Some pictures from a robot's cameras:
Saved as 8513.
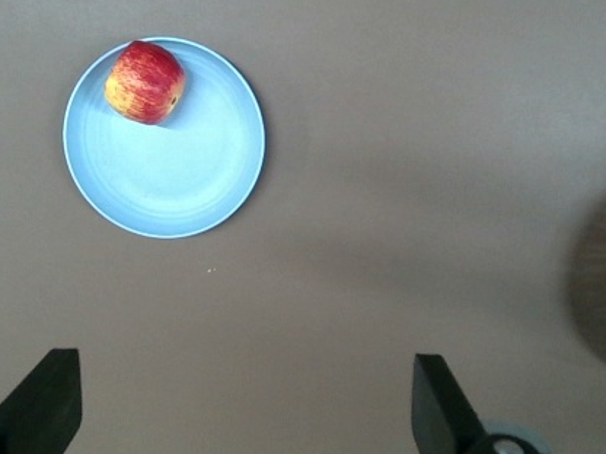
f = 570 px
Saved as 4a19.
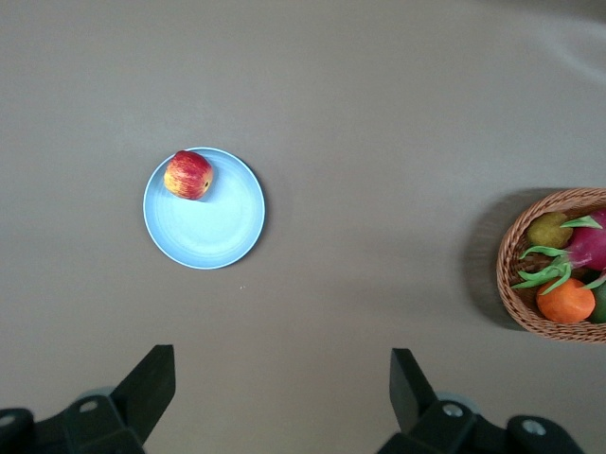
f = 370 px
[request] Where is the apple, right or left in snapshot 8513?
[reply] left
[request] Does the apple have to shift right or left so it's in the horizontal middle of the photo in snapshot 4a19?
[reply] right
